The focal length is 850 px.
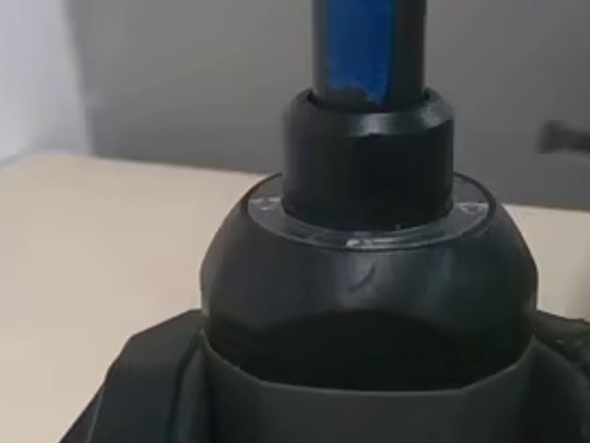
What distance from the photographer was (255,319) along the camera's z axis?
76 millimetres

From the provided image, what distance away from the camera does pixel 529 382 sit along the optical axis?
0.081 m

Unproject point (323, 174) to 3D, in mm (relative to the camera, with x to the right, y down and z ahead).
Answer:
(3, -4, 77)

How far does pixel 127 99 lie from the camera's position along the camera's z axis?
848 millimetres

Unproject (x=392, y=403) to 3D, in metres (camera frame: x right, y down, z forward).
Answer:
(0.008, 0.016, 0.073)

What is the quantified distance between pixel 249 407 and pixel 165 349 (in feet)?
0.036

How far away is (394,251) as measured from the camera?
7.3 cm

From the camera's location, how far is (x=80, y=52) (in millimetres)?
856

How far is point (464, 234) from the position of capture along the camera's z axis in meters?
0.076

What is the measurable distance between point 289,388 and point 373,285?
1.2 cm

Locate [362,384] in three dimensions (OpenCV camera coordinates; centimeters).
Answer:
(0.6, 1.4, 7.3)

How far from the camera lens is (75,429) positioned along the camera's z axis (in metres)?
0.072

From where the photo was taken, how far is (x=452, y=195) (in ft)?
0.268

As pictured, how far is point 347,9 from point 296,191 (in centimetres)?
1.7

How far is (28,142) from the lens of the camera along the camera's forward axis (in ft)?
2.708
